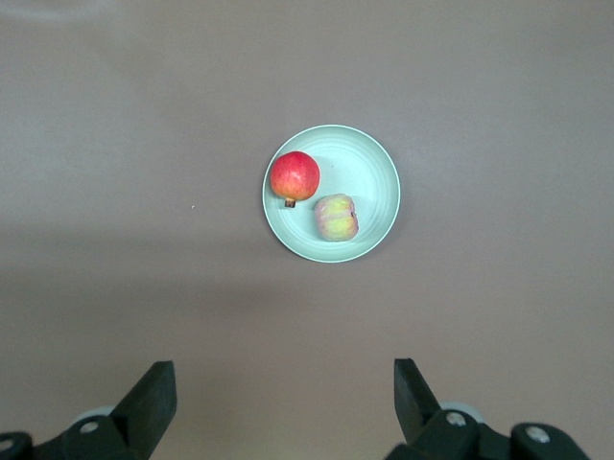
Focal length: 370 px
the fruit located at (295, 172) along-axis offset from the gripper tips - 41.6 centimetres
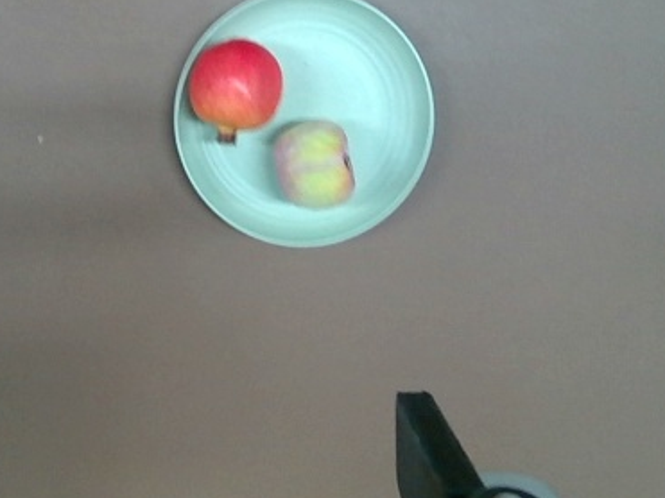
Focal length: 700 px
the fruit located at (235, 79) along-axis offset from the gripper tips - 40.3 centimetres
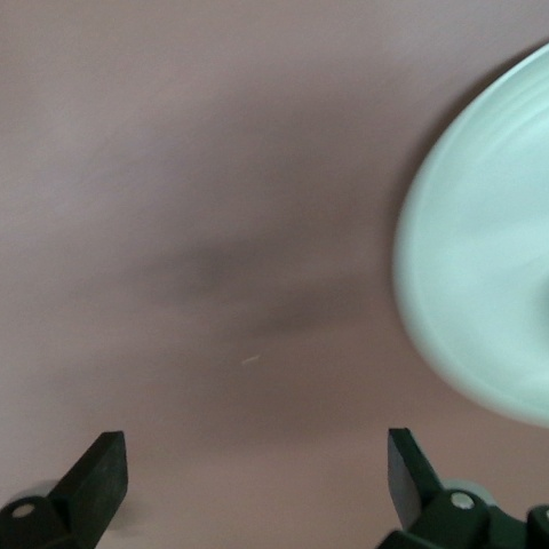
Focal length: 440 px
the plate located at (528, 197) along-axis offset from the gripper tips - 8.7 centimetres
